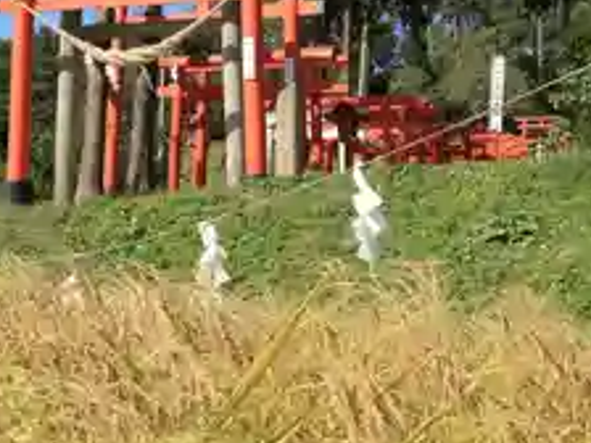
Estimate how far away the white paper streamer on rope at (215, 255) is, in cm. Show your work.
Opposite edges: (203, 220), (216, 291)
Physical size ≈ 29.6 cm
Size in the image = √((216 − 203)² + (291 − 220)²) = 72 px
Focal length ≈ 1430 px
Distance from the camera = focal length × physical size ÷ size in the image = 1430 × 29.6 ÷ 72 = 587.9 cm
